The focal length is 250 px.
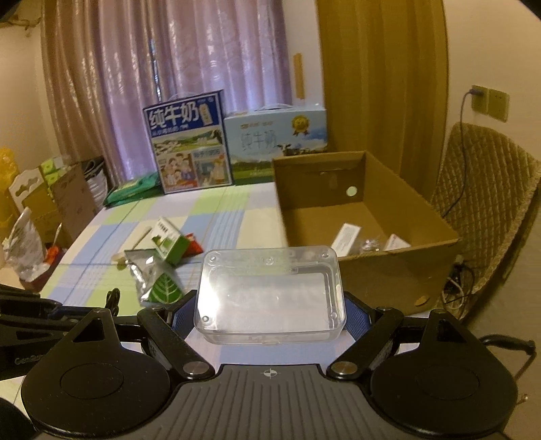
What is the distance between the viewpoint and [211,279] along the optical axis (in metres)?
0.132

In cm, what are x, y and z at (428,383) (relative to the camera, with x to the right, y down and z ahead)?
(3.8, 3.6, 4.4)

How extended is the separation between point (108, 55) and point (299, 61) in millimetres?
1303

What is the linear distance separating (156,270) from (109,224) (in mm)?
377

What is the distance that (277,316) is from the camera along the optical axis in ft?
0.383

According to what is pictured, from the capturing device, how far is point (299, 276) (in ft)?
0.426

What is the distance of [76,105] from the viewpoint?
1.297m

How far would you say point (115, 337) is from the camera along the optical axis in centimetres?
6.3

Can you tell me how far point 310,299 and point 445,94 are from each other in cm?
101.1

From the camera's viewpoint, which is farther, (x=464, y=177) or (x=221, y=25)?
(x=221, y=25)

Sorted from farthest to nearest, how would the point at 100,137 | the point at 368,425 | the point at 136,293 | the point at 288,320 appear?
1. the point at 100,137
2. the point at 136,293
3. the point at 288,320
4. the point at 368,425

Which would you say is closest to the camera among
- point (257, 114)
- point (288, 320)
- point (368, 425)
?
point (368, 425)

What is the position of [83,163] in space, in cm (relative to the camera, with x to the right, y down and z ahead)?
(-132.5, -50.2, 139.7)

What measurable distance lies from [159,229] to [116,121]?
4.743 ft

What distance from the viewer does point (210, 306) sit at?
122 millimetres

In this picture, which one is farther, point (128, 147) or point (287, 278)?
point (128, 147)

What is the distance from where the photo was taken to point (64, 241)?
3.424 feet

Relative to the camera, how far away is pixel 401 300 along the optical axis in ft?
0.947

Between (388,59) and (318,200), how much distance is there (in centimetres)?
57.3

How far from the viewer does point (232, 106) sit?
1.447m

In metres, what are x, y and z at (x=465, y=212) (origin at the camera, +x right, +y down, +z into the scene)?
(0.638, -0.071, 0.640)

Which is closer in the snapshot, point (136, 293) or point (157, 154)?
point (136, 293)

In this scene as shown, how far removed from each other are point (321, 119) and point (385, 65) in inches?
13.71
